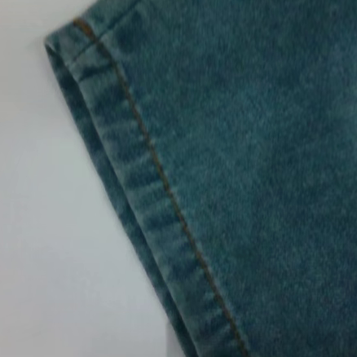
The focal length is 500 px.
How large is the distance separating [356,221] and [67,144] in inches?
4.26

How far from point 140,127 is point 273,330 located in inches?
3.50

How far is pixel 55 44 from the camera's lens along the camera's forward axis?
183mm

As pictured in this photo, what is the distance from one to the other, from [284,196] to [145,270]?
5.9cm

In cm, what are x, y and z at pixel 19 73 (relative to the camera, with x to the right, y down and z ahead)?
(-6.0, -4.0, 18.7)

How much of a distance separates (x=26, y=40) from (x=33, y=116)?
0.093 feet

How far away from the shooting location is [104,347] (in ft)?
0.651

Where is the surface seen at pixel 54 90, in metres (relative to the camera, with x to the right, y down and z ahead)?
(-0.047, -0.033, 0.187)

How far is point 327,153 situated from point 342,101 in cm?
1.8

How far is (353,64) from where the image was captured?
172 mm

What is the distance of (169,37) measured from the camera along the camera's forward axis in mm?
179

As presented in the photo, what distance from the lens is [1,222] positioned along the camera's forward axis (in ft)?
0.639

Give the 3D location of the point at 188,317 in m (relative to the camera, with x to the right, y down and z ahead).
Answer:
(0.004, 0.052, 0.186)

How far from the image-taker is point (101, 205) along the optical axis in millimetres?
189

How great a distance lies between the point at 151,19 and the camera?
17.9 centimetres

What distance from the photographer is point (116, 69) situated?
184 millimetres

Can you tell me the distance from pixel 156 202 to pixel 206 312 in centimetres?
4.5

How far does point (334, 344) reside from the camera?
0.598ft
